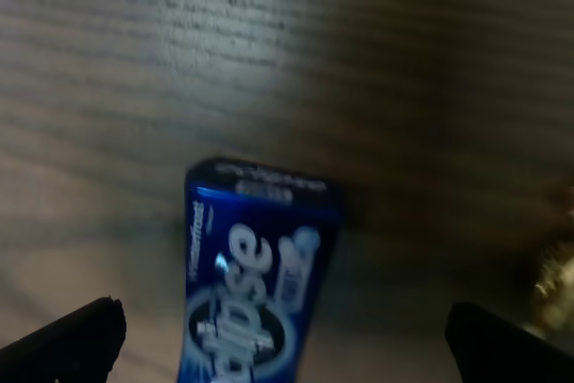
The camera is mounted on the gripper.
1. In tool terms, how much left/right and up/down until the tool tip points at the blue candy pack? Reply in plain English.
About 0.8cm left and 1.5cm up.
